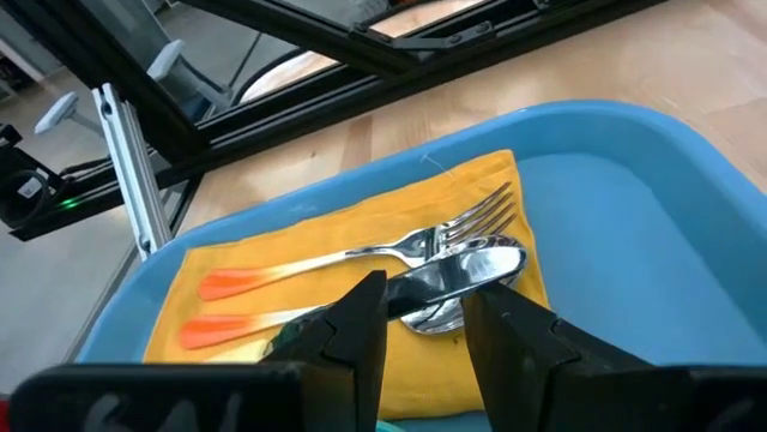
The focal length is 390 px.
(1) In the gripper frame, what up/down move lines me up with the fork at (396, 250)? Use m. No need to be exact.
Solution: 0.03 m down
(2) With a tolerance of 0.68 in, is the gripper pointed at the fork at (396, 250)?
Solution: no
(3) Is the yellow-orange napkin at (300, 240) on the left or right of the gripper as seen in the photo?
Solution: left
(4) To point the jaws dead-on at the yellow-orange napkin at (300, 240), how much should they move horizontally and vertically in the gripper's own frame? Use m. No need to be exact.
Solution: 0.06 m left, 0.04 m down
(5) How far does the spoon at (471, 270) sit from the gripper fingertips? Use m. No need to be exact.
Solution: 0.02 m
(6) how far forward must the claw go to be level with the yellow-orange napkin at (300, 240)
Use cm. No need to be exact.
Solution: 12 cm
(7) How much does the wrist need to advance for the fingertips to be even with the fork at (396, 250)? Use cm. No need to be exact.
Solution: 9 cm
